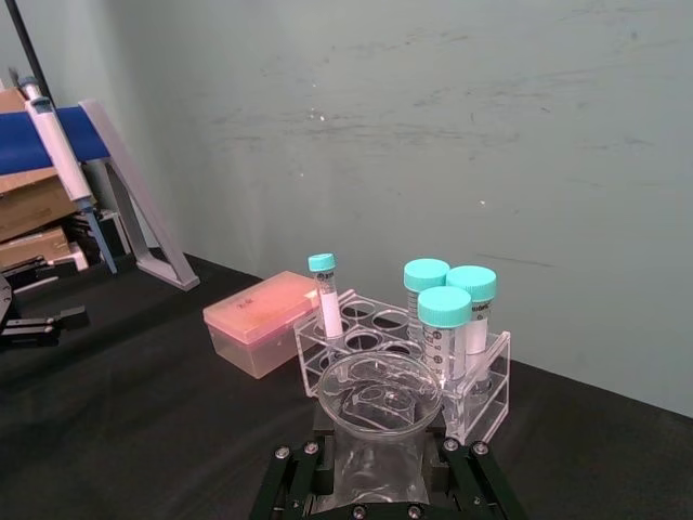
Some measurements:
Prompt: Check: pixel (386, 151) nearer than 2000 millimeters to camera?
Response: yep

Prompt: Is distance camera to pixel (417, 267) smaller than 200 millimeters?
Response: nope

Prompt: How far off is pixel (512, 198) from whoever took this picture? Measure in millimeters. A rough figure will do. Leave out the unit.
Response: 623

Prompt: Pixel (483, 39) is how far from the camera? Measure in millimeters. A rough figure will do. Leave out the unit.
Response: 567

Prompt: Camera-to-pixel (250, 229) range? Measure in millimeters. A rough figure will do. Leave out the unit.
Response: 1113

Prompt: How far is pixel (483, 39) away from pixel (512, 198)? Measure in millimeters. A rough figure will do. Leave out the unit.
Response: 222

